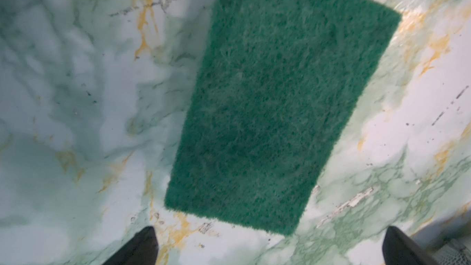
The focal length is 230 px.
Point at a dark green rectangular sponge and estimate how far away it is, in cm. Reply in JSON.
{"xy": [299, 41], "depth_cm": 9.2}
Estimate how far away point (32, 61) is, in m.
0.10
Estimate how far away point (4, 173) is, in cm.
12.0
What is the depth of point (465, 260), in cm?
15.5
